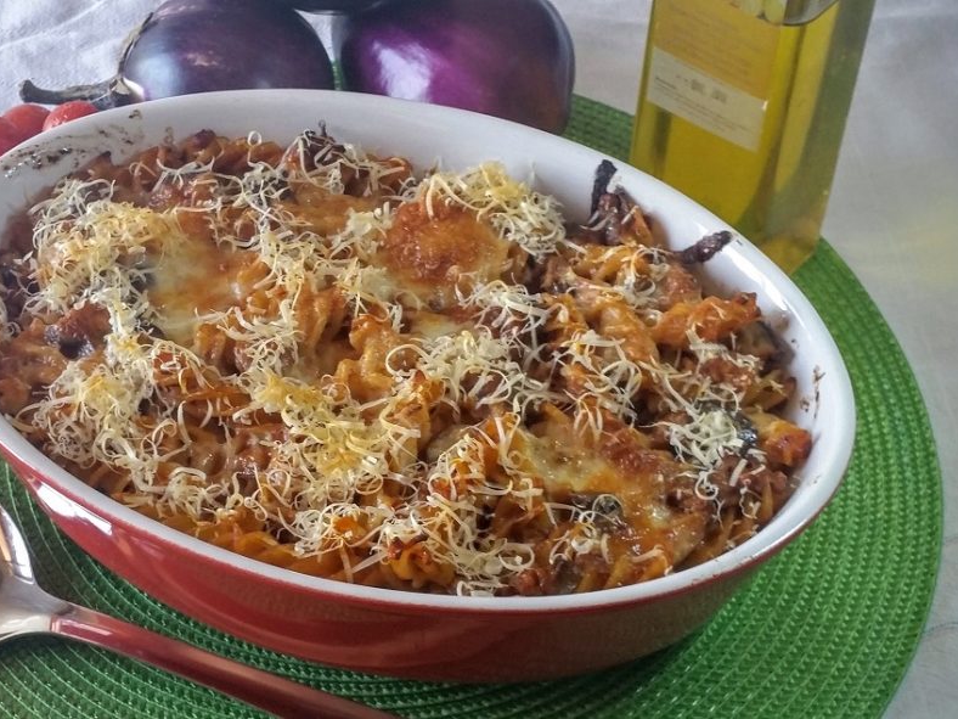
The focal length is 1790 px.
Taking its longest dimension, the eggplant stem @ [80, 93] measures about 4.1 cm.
